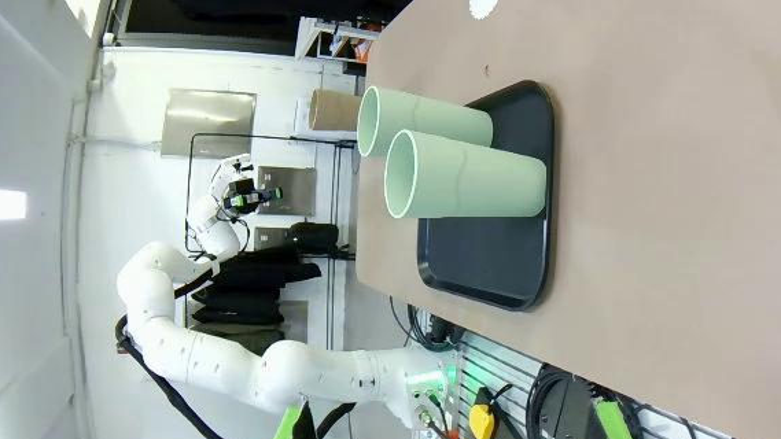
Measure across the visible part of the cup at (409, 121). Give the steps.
Physical size ≈ 17.0 cm
Edges: (357, 121), (490, 121)
Size in the image = 490 - 357 = 133 px
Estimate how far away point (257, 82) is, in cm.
390.5
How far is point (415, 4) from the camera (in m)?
0.87
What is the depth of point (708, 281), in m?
0.34
